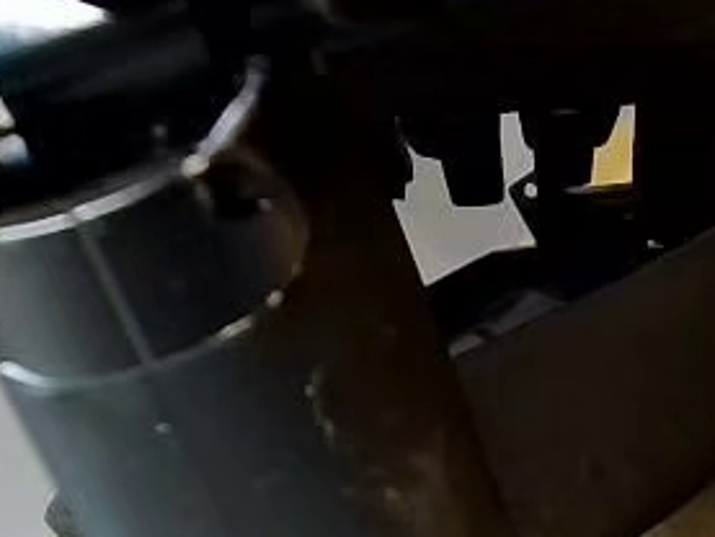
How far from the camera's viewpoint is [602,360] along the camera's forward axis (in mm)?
95

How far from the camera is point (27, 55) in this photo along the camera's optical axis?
0.202 ft

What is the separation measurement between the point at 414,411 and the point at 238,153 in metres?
0.024

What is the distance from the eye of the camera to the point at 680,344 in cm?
9.9

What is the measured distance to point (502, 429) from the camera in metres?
0.089

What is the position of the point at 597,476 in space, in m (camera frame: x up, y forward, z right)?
(-0.026, 0.094, 0.030)

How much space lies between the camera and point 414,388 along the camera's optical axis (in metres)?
0.065

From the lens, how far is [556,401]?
0.303 feet

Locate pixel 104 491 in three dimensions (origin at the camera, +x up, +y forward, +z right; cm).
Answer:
(-1.8, 6.3, -2.0)

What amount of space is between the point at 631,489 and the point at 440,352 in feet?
0.147

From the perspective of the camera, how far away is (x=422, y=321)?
0.069 m

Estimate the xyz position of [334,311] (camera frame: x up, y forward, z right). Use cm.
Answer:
(-0.3, 6.0, -0.2)

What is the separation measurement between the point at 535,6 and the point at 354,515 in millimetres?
42

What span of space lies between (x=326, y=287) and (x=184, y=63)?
1.8cm

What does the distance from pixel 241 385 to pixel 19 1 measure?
0.096ft

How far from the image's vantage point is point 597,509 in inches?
3.73

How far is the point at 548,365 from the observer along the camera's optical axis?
0.093m
